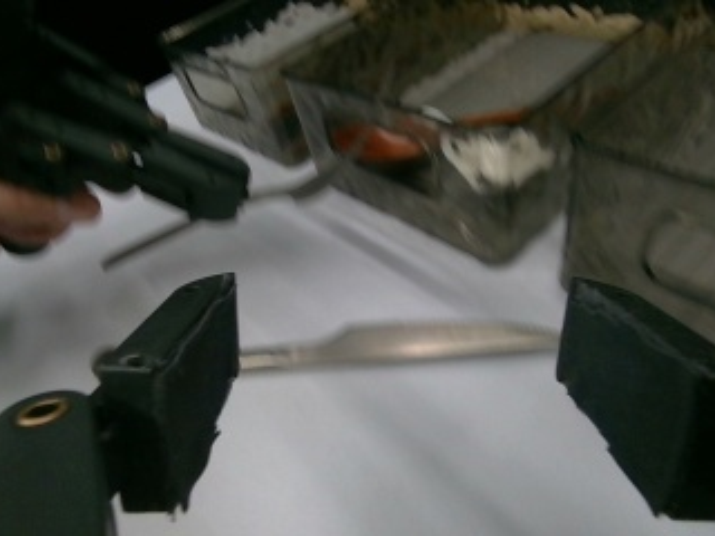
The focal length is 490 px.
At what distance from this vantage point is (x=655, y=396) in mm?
72

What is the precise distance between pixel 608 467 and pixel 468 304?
0.284 ft

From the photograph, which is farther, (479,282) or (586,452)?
(479,282)

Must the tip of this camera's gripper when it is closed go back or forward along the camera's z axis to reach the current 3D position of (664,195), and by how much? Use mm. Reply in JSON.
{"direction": "forward", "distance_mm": 39}

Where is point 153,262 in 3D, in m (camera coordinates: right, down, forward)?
(-0.131, -0.004, 0.310)

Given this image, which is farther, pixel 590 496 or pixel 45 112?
pixel 45 112

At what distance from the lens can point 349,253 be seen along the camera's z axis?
269mm

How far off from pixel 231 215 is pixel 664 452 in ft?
0.56

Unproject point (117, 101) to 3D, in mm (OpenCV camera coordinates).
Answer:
(-103, -71, 205)

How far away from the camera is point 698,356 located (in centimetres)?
6.7

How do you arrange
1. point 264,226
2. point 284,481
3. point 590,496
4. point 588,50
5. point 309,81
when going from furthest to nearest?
point 588,50, point 264,226, point 309,81, point 284,481, point 590,496

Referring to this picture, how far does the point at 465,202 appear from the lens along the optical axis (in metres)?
0.22

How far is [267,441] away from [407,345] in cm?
7.2

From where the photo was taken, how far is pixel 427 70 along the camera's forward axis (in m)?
0.36

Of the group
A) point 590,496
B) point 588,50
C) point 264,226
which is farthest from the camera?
point 588,50

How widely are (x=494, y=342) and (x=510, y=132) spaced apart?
0.09 meters

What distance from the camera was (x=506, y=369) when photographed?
200 millimetres

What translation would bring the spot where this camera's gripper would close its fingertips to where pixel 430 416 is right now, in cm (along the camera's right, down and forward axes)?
(2.2, 5.2, 8.0)

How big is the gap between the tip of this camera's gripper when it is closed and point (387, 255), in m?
0.15

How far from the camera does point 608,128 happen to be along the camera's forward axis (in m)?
0.18

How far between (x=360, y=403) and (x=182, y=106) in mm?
396

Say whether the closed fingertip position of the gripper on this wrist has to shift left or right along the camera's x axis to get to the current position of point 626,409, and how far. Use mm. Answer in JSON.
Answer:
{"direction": "right", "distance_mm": 37}

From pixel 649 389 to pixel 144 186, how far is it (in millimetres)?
182

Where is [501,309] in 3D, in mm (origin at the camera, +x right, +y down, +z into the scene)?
(65, 19, 221)

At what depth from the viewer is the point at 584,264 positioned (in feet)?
0.65

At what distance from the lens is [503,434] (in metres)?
0.18

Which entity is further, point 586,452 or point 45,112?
point 45,112
